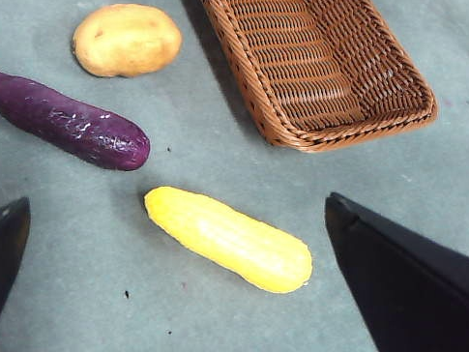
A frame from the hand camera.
**You're trying to reach the eggplant @ (x=51, y=114). Move left or right?
(a) right
(b) left**
(b) left

**From the fingertips, how far forward (along the gripper axis) is the eggplant @ (x=51, y=114)?
(a) 19 cm
(b) 29 cm**
(a) 19 cm

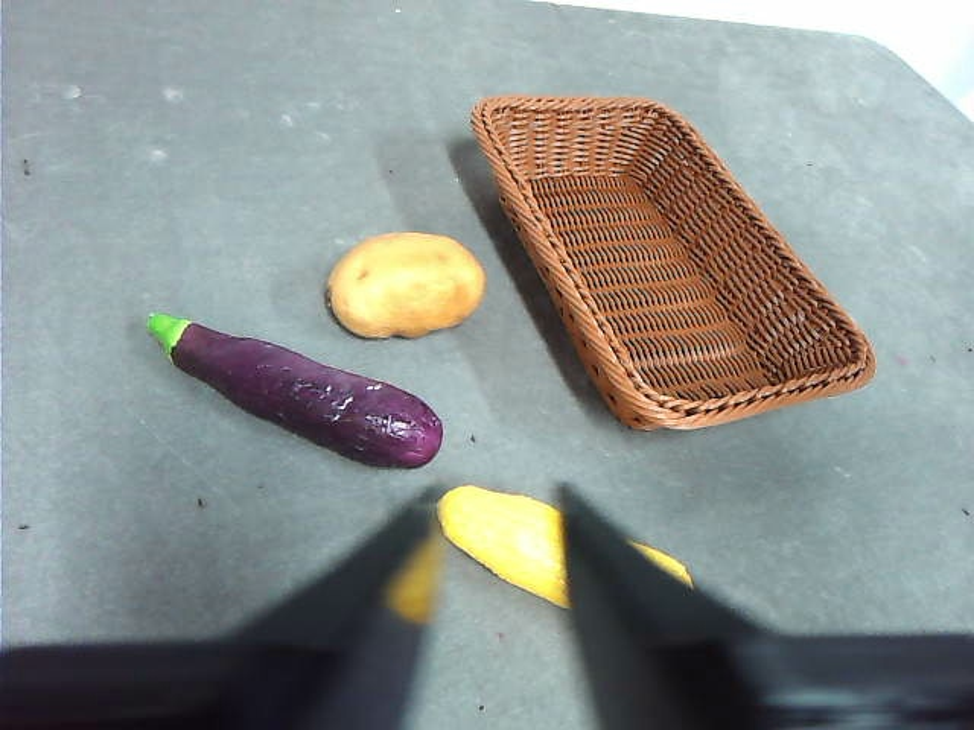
**From the fingertips, how far forward (along the gripper axis) is the corn cob @ (x=510, y=540)?
(a) 33 cm
(b) 23 cm
(c) 16 cm**
(c) 16 cm

